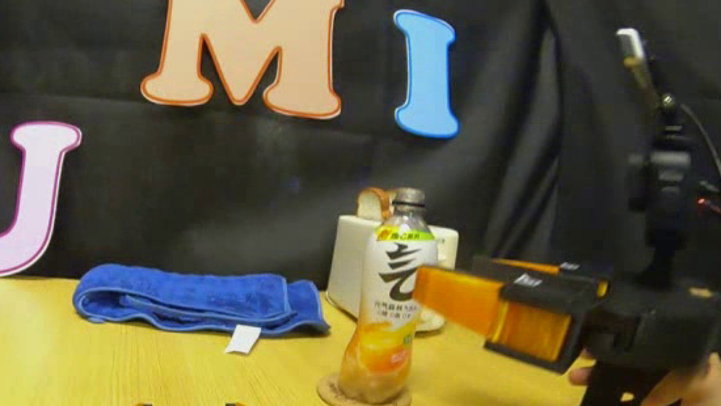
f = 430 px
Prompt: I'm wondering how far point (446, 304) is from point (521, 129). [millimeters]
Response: It comes to 805 mm.

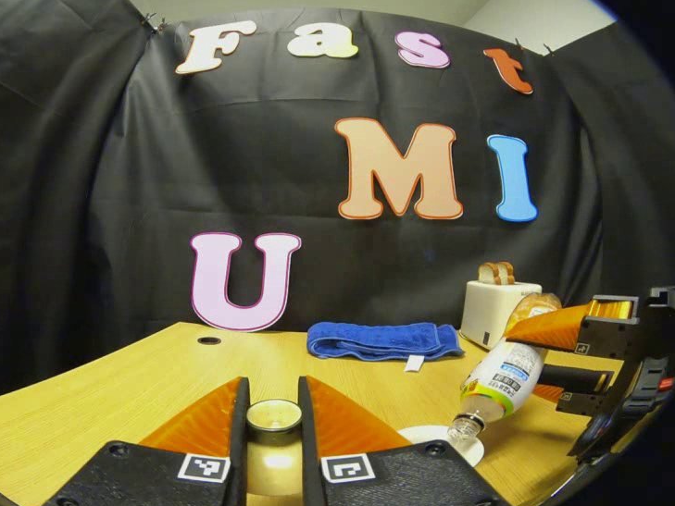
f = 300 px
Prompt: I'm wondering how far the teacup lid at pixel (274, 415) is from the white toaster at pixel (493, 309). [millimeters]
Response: It comes to 596 mm.

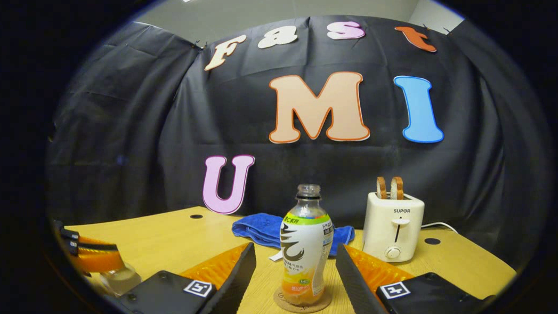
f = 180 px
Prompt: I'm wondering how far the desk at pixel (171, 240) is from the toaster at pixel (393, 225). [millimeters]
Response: It comes to 572 mm.

